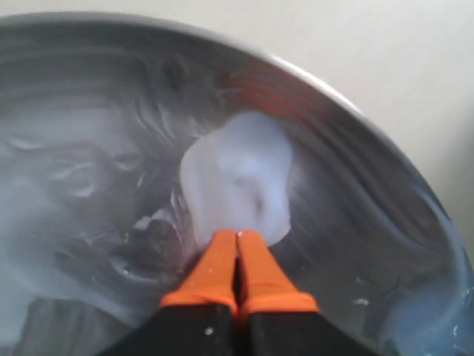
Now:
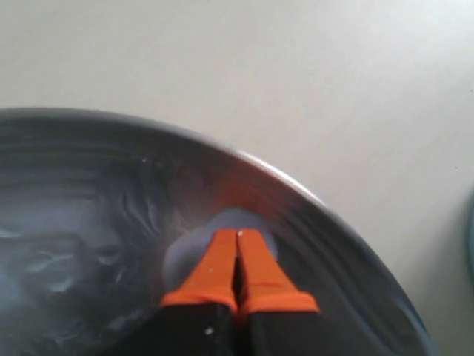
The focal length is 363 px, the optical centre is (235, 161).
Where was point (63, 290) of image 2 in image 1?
[87, 195]
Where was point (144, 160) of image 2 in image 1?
[152, 62]
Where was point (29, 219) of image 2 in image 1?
[47, 129]
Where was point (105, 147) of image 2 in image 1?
[111, 51]
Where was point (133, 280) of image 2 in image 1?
[154, 184]
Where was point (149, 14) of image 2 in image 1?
out of view
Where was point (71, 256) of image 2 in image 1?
[92, 163]
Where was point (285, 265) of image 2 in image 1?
[303, 165]
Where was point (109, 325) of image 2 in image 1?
[136, 226]
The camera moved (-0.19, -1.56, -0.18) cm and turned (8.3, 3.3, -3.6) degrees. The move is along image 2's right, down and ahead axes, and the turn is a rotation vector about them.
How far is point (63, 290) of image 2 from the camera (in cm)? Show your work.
Same point in image 1: (87, 195)
Lens distortion: small
Corrected for the turn = (87, 195) rotated by (-8.3, -3.3, 3.6) degrees = (55, 240)
Disparity in y = 240 - 290 = -50 px
Pixels from centre = 240 - 161 = 79 px
Depth = (focal length × move down - pixels from centre × move ahead) / disparity = (363 × (-1.56) - 79 × (-0.18)) / (-50) = (-566.28 - (-14.22)) / (-50) = -552.06 / (-50) = 11.0 cm
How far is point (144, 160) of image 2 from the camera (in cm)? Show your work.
Same point in image 1: (152, 62)
Lens distortion: small
Corrected for the turn = (152, 62) rotated by (-8.3, -3.3, 3.6) degrees = (137, 110)
Disparity in y = 110 - 160 = -50 px
Pixels from centre = 110 - 161 = -51 px
Depth = (focal length × move down - pixels from centre × move ahead) / disparity = (363 × (-1.56) - (-51) × (-0.18)) / (-50) = (-566.28 - 9.18) / (-50) = -575.46 / (-50) = 11.5 cm
